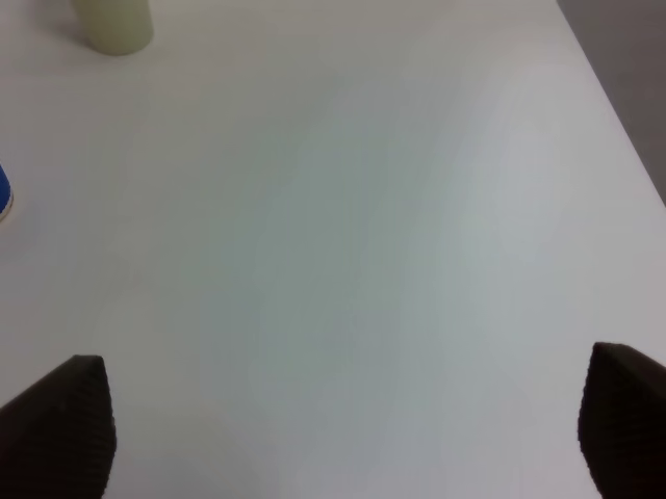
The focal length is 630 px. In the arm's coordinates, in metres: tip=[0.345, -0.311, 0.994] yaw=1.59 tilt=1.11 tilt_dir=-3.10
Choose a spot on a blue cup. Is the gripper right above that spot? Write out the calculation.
Blue cup: at (3, 193)
Where the gripper would land: below the picture
Gap right in the picture ≈ -0.204 m
Gap up in the picture ≈ 0.233 m
Picture right, in the arm's axes = (cos(yaw), sin(yaw)) = (cos(1.59), sin(1.59)) = (-0.019, 1.000)
Picture up, in the arm's axes = (-sin(yaw), cos(yaw)) = (-1.000, -0.019)
Move = gap right × picture right + gap up × picture up = -0.204 × (-0.019, 1.000) + 0.233 × (-1.000, -0.019) = (-0.229, -0.208) m
Goal = tip + move = (0.345, -0.311) + (-0.229, -0.208) = (0.116, -0.519) m
Distance to move = √((-0.229)² + (-0.208)²) = 0.309 m
Lined up (within 0.02 m)? 0.309 ≥ 0.02, so no
